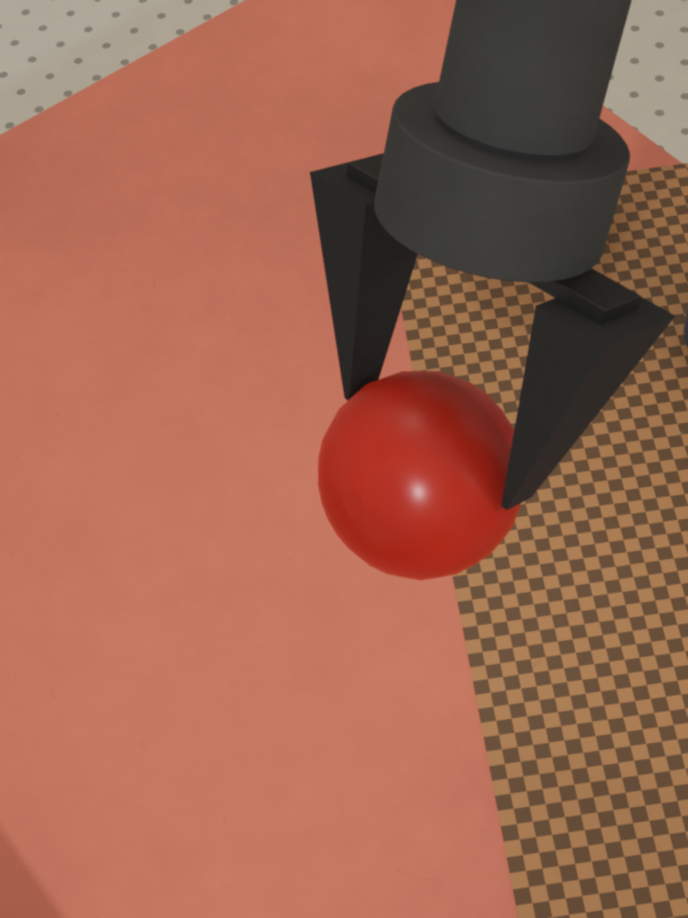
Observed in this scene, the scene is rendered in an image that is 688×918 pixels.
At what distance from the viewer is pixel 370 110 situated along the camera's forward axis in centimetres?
111.8

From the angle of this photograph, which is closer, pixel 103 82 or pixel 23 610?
pixel 23 610

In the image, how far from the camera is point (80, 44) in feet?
7.09

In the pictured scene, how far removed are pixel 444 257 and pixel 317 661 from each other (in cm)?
39.5

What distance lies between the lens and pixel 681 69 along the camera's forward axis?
6.747ft

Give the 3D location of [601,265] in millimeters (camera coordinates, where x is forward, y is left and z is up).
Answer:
(1019, -168, 126)

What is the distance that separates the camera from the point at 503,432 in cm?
58.6

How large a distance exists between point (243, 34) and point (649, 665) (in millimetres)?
592

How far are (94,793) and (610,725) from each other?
0.28 meters

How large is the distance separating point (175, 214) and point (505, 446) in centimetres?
54.3

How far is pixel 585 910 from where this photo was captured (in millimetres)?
776

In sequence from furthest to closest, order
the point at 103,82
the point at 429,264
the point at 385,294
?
the point at 103,82 > the point at 429,264 > the point at 385,294

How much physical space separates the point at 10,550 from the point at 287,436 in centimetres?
17.9

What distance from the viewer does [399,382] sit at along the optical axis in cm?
58.9

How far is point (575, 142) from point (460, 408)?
113mm

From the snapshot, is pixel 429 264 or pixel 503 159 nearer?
pixel 503 159

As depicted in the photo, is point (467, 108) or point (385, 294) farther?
point (385, 294)

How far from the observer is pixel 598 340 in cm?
50.8

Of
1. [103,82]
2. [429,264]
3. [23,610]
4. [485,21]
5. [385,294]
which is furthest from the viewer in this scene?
[103,82]

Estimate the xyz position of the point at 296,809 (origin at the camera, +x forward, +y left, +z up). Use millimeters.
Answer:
(816, 25, -183)

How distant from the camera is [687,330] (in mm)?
964

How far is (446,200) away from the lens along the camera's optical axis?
1.666ft

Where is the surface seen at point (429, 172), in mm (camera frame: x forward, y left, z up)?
(508, -28, 93)
